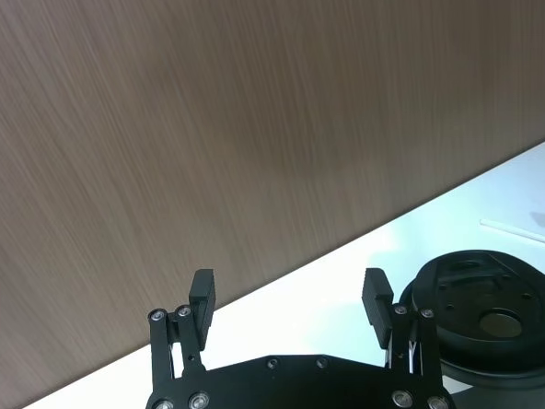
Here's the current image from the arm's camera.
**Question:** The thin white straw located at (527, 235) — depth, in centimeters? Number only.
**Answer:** 38.4

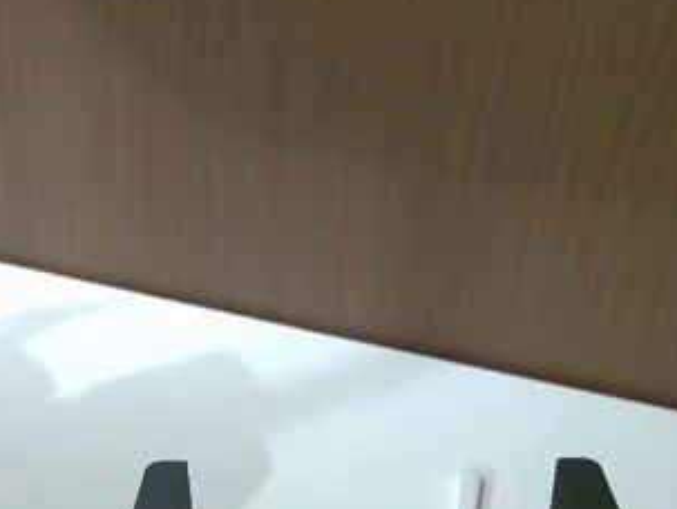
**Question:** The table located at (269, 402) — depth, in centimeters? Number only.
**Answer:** 40.3

